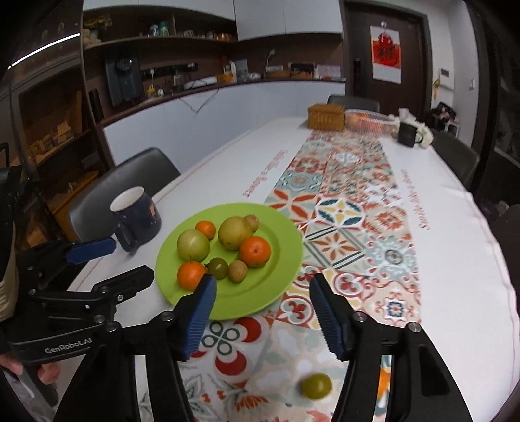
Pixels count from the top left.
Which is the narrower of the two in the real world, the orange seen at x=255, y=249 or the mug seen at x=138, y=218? The orange.
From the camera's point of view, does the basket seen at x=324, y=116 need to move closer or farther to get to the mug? Closer.
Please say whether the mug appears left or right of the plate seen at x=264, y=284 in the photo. Left.
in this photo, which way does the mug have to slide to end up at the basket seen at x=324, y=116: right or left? Right.
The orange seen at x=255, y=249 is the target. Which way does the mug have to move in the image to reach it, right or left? Right.
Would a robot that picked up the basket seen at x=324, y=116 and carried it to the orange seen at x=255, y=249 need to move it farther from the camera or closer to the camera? Closer.
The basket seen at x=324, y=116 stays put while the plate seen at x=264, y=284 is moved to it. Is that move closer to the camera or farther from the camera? Farther.
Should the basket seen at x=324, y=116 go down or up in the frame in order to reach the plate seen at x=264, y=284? Down.
